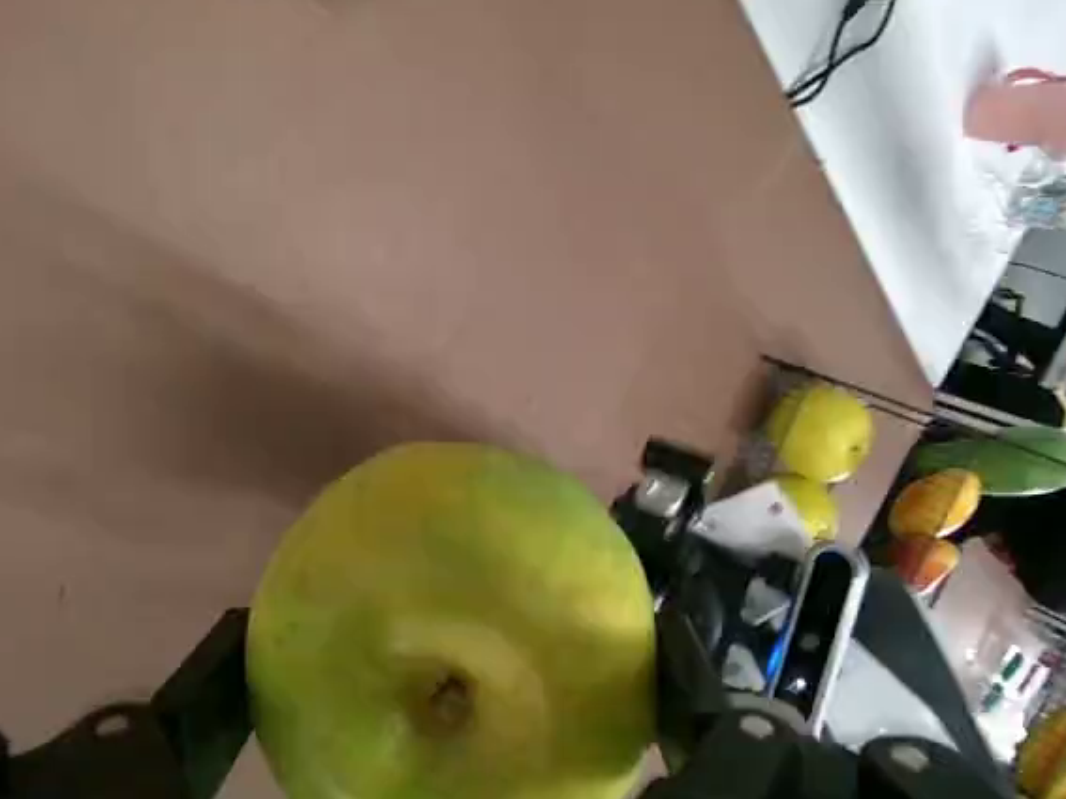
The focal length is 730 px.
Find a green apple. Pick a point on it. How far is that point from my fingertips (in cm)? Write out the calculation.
Where the fingertips would meet: at (461, 628), depth ≈ 15.6 cm
Green apple: at (452, 636), depth ≈ 11.7 cm
Ahead = object depth − fingertip depth = 11.7 − 15.6 = -3.9 cm
Right of the fingertips ≈ 0.1 cm
Down from the fingertips ≈ -1.1 cm
Straight-line distance = √(ahead² + right² + down²) = √((-3.9)² + 0.1² + (-1.1)²) = 4.1 cm
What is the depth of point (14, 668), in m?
0.425
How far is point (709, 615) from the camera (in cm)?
27.8
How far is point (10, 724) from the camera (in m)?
0.435
